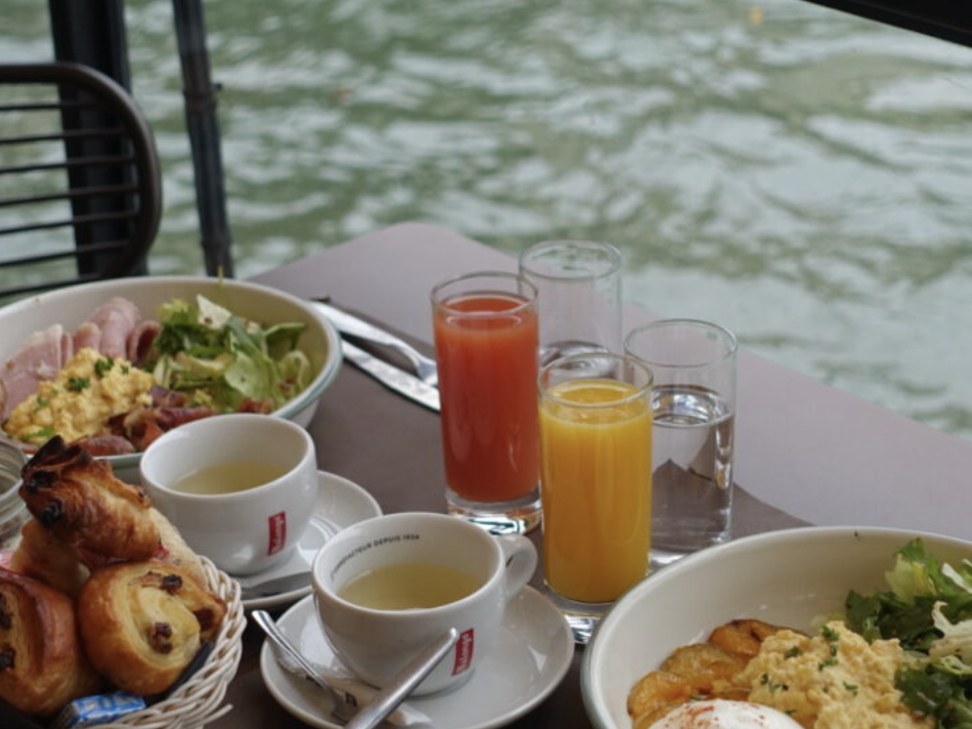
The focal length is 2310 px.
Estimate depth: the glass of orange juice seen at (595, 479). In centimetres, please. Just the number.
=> 117.9
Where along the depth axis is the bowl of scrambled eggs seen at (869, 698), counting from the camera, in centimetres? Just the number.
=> 107.0
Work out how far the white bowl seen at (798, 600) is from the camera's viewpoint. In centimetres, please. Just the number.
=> 117.0
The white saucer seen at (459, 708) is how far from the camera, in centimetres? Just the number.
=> 111.5
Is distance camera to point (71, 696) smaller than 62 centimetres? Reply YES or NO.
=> NO
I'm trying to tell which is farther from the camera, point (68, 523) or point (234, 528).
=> point (234, 528)
